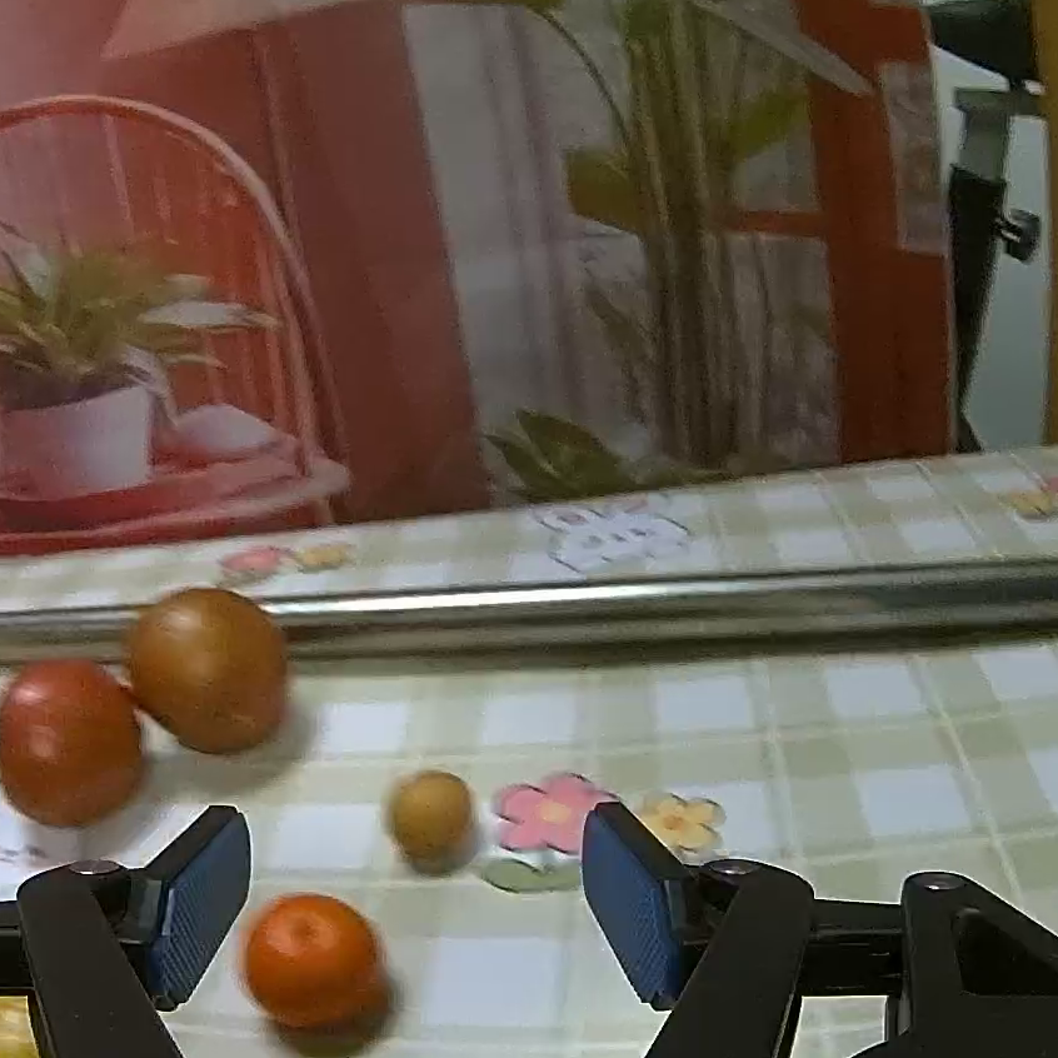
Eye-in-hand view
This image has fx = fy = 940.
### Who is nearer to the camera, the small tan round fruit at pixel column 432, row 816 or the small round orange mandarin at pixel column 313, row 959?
small round orange mandarin

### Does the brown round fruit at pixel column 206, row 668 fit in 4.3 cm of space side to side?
nope

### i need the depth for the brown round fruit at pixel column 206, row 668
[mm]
335

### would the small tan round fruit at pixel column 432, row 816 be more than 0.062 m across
nope

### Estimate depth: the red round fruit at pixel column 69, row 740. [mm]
315

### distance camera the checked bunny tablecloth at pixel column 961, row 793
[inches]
10.3

